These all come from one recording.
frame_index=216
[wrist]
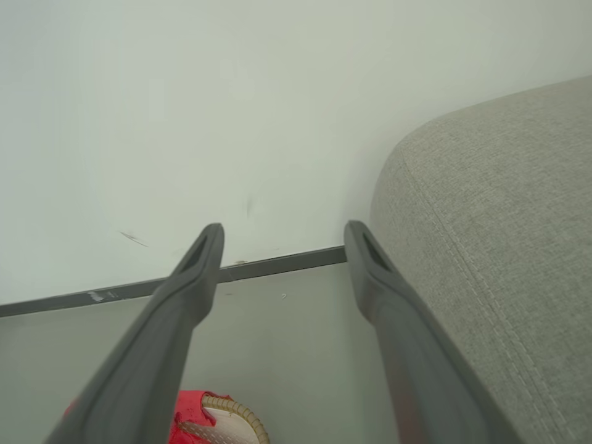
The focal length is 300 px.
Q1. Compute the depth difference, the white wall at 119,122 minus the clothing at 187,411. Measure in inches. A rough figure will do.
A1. 3

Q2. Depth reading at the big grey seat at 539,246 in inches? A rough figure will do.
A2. 7

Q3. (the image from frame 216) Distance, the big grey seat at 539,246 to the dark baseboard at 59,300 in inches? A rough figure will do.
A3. 36

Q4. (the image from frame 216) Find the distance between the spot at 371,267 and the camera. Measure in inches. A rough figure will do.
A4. 3

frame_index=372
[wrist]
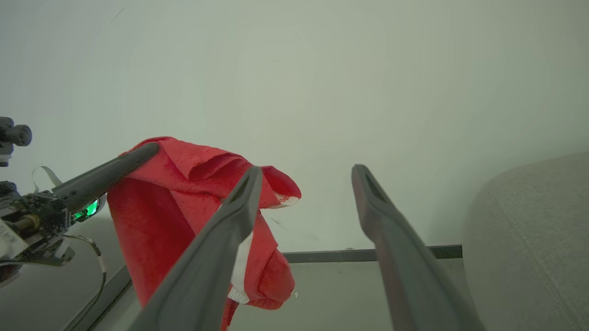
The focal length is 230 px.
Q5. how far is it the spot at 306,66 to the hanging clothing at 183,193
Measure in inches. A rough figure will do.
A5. 14

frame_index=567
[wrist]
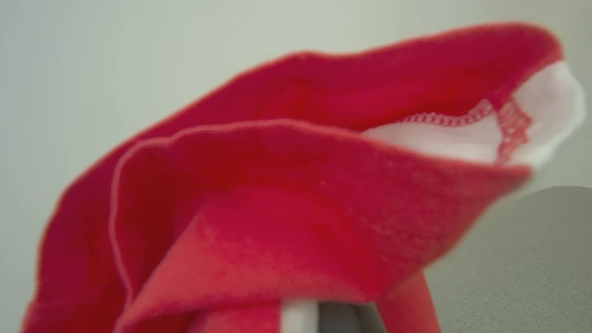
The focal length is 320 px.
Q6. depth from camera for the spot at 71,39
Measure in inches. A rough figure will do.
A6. 15

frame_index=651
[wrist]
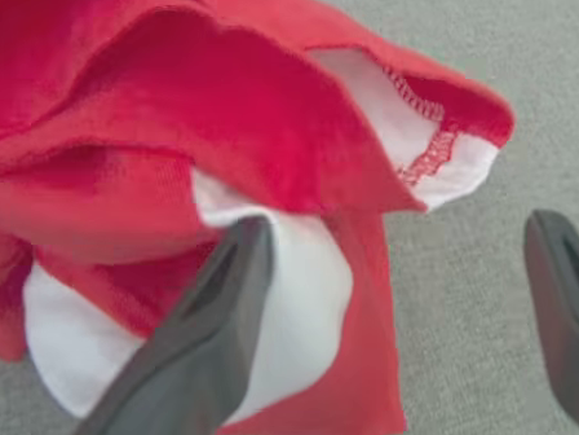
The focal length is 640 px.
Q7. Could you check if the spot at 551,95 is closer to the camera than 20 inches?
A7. yes

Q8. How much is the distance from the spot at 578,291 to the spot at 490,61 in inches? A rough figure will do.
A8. 10

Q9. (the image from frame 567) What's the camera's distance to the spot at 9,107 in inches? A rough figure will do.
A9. 15

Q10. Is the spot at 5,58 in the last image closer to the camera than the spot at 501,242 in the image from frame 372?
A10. yes

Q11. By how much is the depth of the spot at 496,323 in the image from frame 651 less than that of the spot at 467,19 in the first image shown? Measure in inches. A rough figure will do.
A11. 5

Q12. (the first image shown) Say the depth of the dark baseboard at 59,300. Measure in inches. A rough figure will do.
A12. 28

